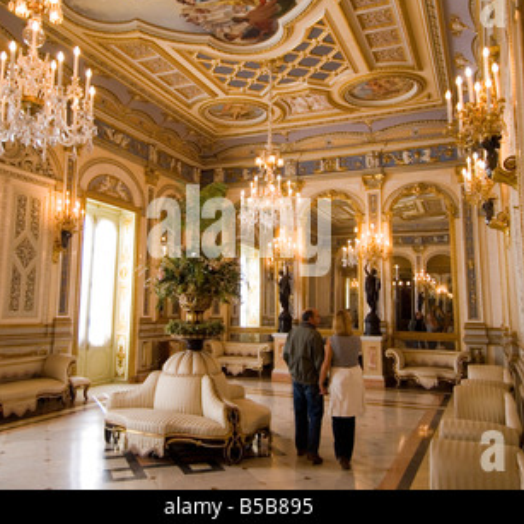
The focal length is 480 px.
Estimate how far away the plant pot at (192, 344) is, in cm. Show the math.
Opposite edges: (179, 339), (205, 341)
True size ≈ 25.8 cm
Apparent size = √((205 − 179)² + (341 − 339)²) = 26 px
Depth = focal length × true size / apparent size = 480 × 25.8 / 26 = 476.3 cm
